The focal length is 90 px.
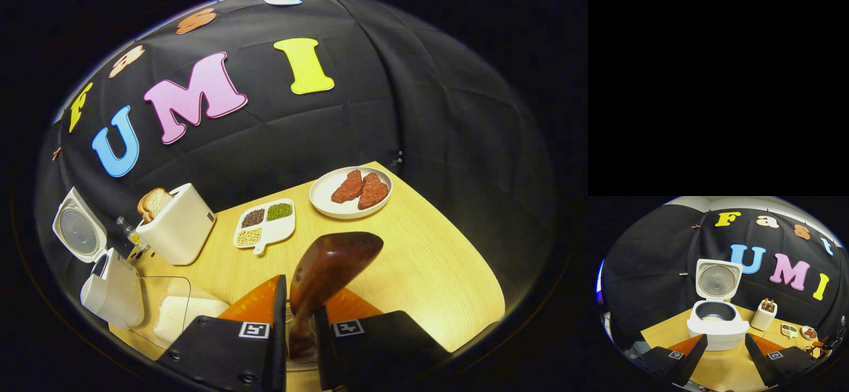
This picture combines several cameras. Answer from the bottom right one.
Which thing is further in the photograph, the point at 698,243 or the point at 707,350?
the point at 698,243

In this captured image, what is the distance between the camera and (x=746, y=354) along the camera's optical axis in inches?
12.11

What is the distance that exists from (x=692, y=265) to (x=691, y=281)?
208mm

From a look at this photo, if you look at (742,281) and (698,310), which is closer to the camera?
(698,310)

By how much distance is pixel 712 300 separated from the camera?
0.520 m

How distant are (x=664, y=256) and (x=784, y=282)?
1137mm

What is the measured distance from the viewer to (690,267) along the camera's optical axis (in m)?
0.926

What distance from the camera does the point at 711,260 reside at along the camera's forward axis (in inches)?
16.16

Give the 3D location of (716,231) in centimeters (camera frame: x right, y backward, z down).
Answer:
(-4.5, -72.3, -78.5)

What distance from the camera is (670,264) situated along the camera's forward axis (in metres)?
0.760

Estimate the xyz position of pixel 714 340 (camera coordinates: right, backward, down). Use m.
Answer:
(-0.015, -0.258, 0.182)

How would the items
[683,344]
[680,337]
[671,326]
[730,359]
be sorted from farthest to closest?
[671,326] > [680,337] > [730,359] > [683,344]

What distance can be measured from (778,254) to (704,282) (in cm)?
66.4

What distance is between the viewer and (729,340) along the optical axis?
0.264 metres

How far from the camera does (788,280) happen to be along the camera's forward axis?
0.550 m

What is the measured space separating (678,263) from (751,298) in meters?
0.861

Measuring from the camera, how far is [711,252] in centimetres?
80.6

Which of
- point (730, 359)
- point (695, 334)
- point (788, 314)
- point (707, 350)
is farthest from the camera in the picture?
point (788, 314)

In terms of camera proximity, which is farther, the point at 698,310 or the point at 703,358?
the point at 698,310

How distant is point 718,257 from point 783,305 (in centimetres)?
81.0

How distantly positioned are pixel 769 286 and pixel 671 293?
99.8 centimetres

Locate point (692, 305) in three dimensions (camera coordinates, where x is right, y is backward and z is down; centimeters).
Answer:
(-32.9, -104.3, 16.1)

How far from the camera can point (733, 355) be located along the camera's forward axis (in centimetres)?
30.5
